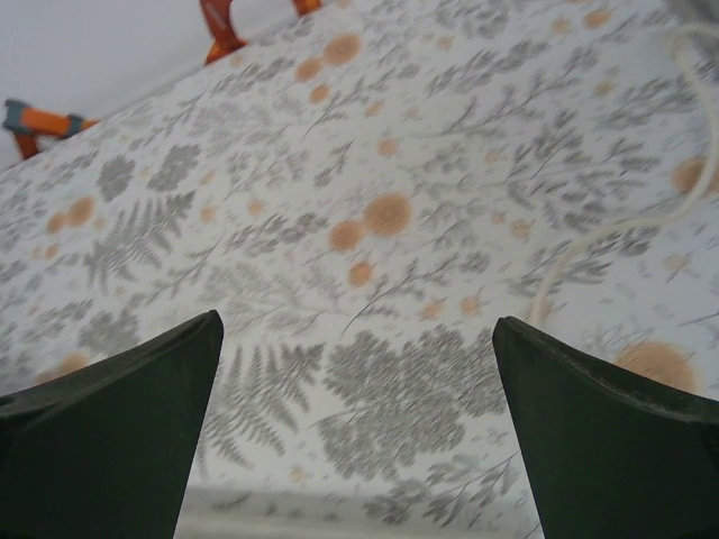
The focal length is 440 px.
What's the 3D distance point (525, 172) to point (245, 312), in centimeters? A rough figure will do. Digits only. 26
From this vantage point, how far off is point (675, 135), in centimeters? A rough figure will do. Digits only. 31
Taking depth into account, what's the distance between point (695, 61) and point (675, 135), in centimeters? A rough figure will do. Digits only. 6
What depth would a depth sensor at the camera report for point (376, 230), in centimeters? A rough figure will do. Digits only. 37
Is point (33, 119) nearer the camera than point (695, 61) is? Yes or no? no
Depth estimate for point (245, 312), please. Measure in centimeters. A rough figure will do. Digits only. 39
